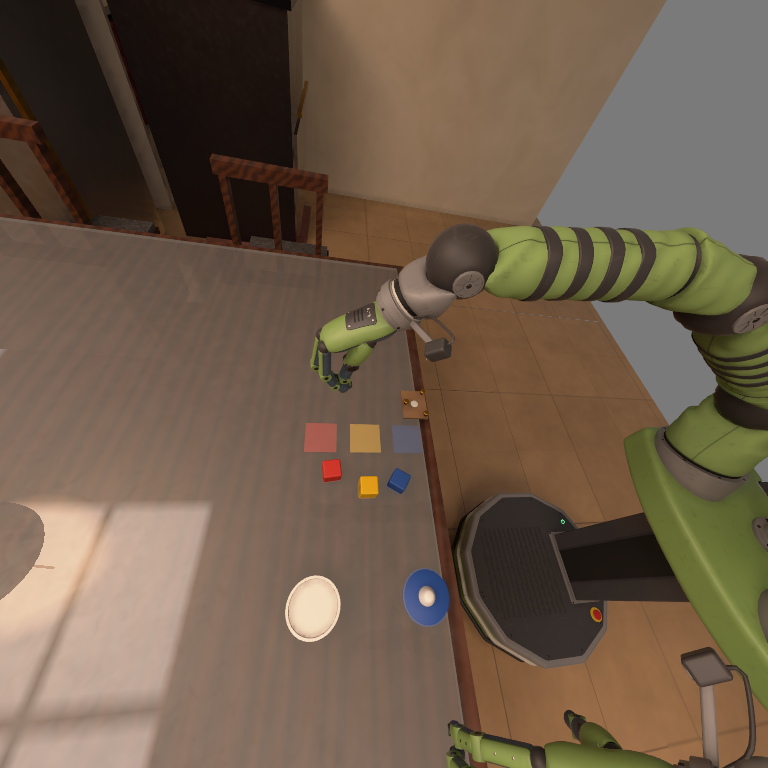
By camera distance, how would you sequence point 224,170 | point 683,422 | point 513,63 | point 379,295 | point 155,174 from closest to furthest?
1. point 379,295
2. point 683,422
3. point 224,170
4. point 155,174
5. point 513,63

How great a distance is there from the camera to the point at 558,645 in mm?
1154

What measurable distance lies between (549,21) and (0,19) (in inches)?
125.68

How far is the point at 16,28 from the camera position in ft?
3.937

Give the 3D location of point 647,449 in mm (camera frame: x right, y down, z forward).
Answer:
(633, 157, 744)

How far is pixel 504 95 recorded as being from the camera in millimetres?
2644

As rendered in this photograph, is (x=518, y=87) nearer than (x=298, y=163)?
No

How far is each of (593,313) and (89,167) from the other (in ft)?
12.300

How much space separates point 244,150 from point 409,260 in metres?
1.439

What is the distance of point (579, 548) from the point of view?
1.230 m

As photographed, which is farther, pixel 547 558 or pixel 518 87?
pixel 518 87

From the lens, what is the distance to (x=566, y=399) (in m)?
2.223

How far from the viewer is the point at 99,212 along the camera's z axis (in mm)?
1684

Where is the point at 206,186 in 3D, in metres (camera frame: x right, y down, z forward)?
(-1.216, -1.353, 2.124)

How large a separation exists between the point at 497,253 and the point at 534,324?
261.3cm

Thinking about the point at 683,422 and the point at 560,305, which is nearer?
the point at 683,422

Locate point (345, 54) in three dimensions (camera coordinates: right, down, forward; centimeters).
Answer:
(-29.5, -252.5, 237.7)

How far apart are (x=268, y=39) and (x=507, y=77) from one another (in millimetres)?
2021

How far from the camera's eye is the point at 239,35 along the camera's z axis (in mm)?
1568

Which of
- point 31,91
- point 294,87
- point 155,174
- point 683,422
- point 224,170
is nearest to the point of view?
point 683,422

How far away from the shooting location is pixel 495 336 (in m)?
2.453

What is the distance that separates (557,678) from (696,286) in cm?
170.7

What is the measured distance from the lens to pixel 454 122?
2774mm
